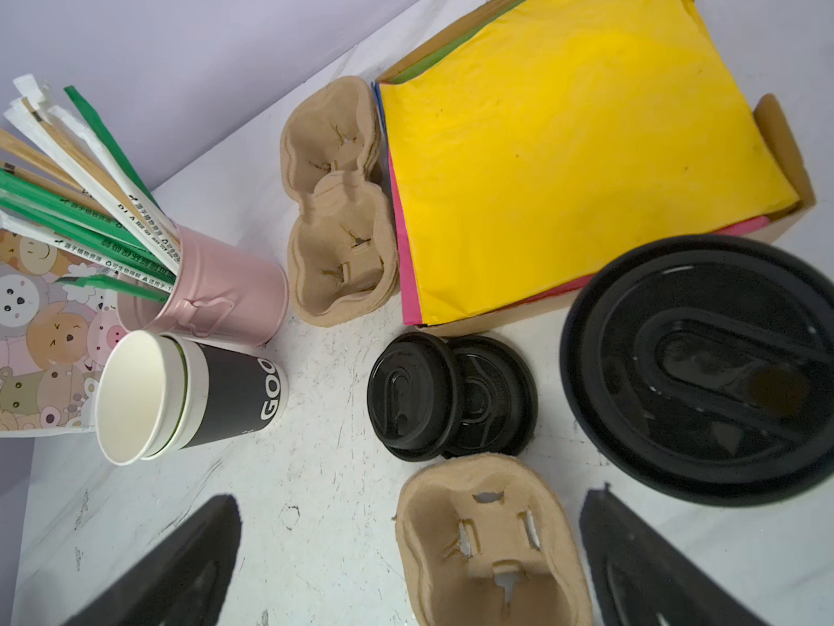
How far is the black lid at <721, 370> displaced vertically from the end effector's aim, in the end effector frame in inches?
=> up 0.7
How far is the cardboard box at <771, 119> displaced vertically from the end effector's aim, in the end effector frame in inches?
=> up 3.3
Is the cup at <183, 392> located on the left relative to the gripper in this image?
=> yep
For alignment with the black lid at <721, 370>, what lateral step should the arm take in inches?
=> right 4.0
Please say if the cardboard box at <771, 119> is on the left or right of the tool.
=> right
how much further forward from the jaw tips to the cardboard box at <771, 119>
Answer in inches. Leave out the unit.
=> 5.5
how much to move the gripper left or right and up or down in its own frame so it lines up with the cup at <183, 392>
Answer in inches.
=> left 6.3, down 3.1
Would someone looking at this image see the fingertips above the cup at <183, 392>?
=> nope
